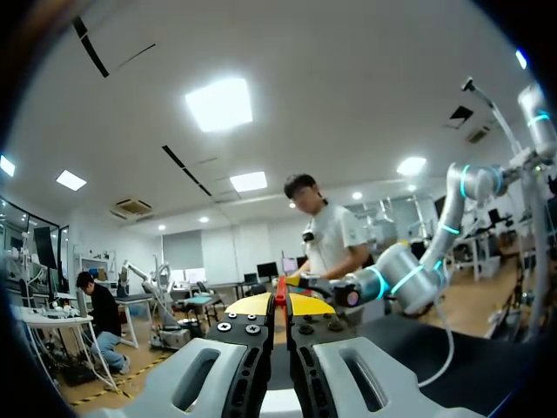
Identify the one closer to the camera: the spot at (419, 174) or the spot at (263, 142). The spot at (263, 142).
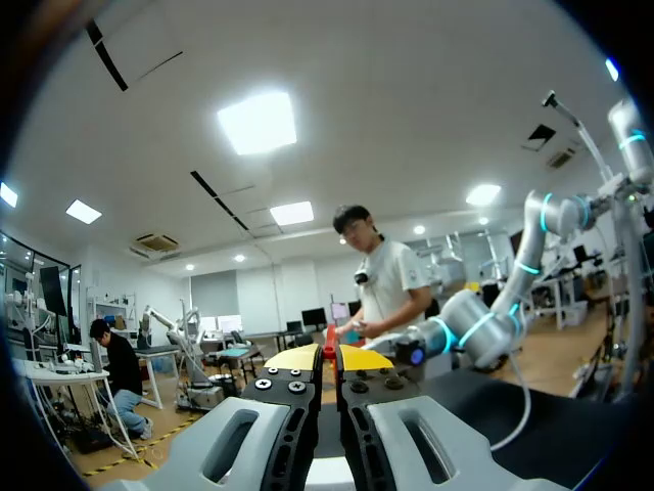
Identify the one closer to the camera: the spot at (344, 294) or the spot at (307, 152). The spot at (307, 152).
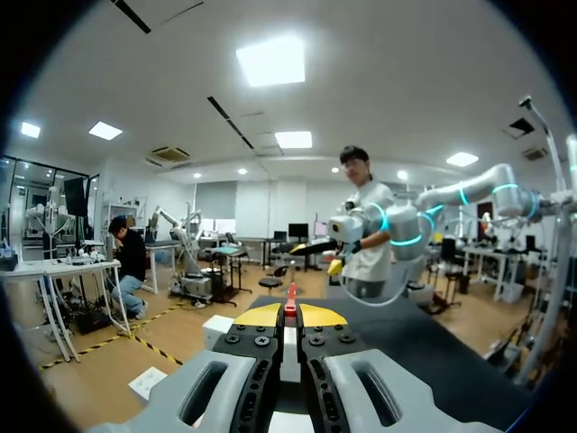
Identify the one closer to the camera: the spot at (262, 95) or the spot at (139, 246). The spot at (139, 246).
